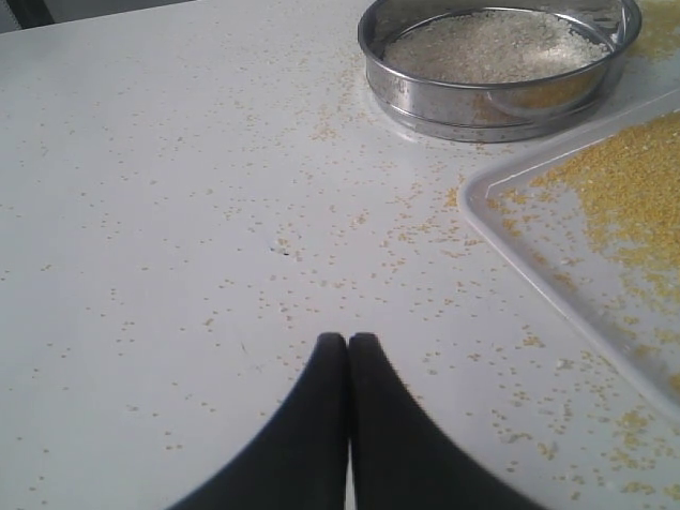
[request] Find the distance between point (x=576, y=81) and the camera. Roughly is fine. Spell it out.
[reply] three hundred thirty-eight millimetres
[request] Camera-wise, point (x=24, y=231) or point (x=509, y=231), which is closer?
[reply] point (x=509, y=231)
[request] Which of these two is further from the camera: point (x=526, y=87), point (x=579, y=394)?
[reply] point (x=526, y=87)
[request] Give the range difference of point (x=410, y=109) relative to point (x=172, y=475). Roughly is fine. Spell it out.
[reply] one hundred thirty-four millimetres
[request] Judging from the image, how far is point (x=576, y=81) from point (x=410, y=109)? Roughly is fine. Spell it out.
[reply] one hundred nine millimetres
